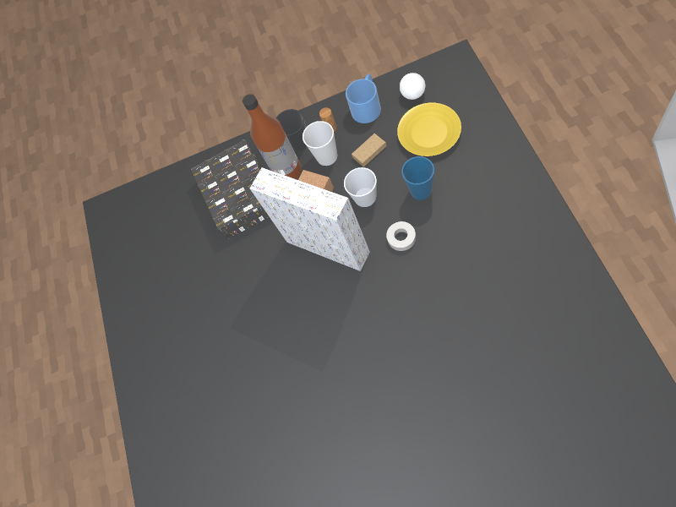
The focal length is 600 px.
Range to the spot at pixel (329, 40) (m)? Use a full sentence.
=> Relative to the camera, the spot at pixel (329, 40) sits at a depth of 2.71m.
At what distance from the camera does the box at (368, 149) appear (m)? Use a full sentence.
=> The image puts the box at (368, 149) at a depth of 1.52m.
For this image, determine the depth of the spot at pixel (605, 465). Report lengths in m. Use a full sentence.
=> The z-distance from the camera to the spot at pixel (605, 465) is 1.15m.
